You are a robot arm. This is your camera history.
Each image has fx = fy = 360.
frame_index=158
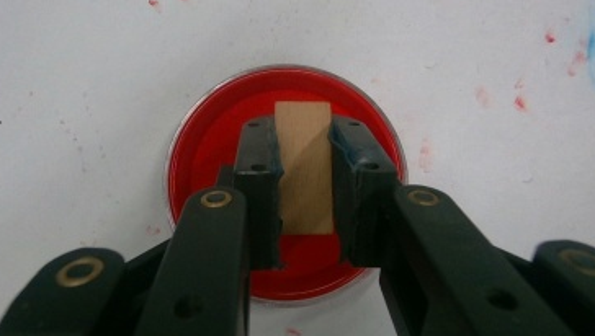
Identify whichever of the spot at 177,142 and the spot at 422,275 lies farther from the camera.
the spot at 177,142
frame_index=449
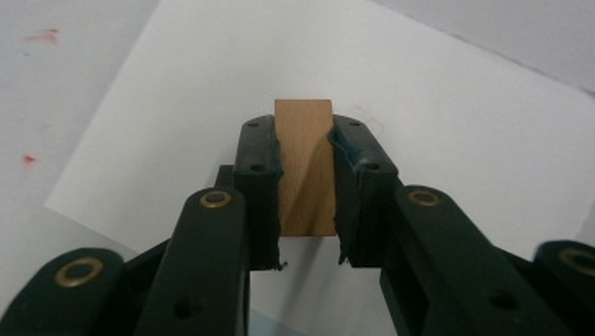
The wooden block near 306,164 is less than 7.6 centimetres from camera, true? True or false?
false
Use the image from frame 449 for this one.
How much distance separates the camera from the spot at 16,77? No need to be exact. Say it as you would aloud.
twelve centimetres
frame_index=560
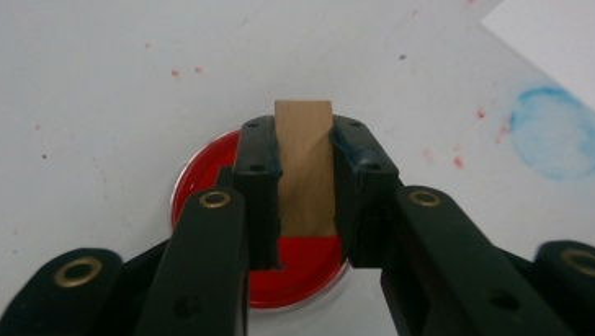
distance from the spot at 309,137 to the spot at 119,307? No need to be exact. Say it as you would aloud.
six centimetres
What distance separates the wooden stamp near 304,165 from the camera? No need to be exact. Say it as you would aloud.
ten centimetres
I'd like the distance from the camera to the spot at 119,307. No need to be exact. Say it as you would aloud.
six centimetres
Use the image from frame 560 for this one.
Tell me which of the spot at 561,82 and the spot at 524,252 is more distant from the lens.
the spot at 561,82
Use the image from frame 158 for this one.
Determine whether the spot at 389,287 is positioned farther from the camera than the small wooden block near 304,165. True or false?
false
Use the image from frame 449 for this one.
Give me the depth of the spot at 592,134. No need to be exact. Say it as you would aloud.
twelve centimetres
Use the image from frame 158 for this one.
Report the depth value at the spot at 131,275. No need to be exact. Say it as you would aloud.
seven centimetres
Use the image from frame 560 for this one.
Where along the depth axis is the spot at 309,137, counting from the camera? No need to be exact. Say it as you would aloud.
ten centimetres
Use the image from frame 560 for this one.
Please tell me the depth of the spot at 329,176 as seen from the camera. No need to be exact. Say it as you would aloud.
ten centimetres
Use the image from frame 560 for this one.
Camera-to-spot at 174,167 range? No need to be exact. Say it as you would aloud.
sixteen centimetres
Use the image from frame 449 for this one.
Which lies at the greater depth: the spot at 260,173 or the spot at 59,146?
the spot at 59,146
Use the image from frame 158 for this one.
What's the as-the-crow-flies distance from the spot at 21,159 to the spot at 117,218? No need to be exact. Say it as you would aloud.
four centimetres
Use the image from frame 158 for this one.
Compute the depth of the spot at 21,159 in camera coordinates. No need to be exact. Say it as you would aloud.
thirteen centimetres
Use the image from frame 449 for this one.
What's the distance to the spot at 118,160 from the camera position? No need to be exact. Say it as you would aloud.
eleven centimetres
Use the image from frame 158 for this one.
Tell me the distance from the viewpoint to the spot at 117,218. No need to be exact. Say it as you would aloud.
twelve centimetres
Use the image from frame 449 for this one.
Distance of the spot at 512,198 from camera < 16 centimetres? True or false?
true
